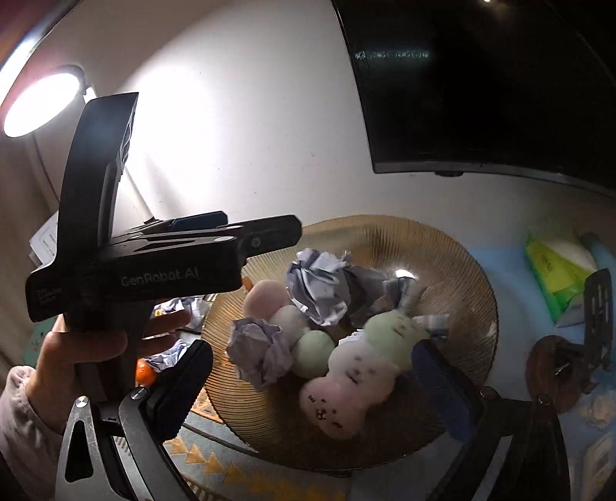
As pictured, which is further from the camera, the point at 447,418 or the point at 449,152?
the point at 449,152

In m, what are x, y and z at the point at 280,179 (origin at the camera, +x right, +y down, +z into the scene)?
(-0.041, -0.129, 0.309)

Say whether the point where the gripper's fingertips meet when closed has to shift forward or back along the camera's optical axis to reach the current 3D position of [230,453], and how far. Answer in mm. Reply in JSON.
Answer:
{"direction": "forward", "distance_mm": 45}

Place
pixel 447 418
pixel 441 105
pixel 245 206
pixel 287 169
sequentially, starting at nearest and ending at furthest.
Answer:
pixel 447 418 < pixel 441 105 < pixel 287 169 < pixel 245 206

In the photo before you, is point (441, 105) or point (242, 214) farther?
point (242, 214)

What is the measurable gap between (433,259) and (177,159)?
0.397 meters

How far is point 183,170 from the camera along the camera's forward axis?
0.326 metres

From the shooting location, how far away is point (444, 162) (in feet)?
0.491

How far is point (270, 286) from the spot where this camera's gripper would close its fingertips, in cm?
10.6

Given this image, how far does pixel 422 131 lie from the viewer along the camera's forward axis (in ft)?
0.461

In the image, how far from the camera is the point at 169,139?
0.289 meters

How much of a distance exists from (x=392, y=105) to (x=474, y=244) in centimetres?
25.9

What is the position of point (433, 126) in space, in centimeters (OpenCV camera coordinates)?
(9.2, -10.9, 13.5)

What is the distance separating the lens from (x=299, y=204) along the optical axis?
0.330m

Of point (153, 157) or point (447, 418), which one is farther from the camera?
point (153, 157)

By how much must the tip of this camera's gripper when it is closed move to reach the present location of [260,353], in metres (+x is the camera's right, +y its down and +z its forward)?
(-0.040, 0.027, 0.047)

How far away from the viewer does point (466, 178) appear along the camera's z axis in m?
0.238

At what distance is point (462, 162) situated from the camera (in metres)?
0.144

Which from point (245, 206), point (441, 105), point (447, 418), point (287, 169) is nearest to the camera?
point (447, 418)

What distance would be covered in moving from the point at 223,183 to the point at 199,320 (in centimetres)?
20.8

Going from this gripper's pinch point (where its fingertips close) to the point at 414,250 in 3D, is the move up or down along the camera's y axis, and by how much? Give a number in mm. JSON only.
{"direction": "up", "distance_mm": 62}

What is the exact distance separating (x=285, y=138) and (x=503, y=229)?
13.16 inches

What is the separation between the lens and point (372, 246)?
0.280m

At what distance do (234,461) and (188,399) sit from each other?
0.162 m

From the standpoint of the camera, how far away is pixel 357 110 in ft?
0.730

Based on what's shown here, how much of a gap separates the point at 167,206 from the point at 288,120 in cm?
28.9

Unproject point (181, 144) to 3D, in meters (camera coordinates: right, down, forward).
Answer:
(-0.201, -0.202, 0.293)
